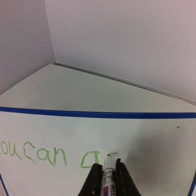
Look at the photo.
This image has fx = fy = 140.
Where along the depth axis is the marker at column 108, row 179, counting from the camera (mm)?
72 mm
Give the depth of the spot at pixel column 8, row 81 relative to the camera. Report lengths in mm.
584 mm
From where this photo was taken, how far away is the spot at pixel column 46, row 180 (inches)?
6.1 in
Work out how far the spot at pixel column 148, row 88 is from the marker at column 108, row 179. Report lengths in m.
0.501 m
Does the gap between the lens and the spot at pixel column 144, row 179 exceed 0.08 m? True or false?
true
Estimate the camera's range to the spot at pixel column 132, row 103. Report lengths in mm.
439 mm
